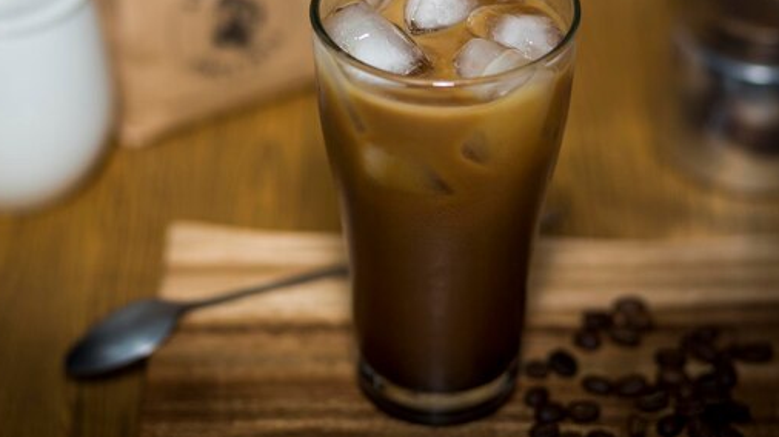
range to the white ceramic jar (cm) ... 87.4
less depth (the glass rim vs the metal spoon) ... glass rim
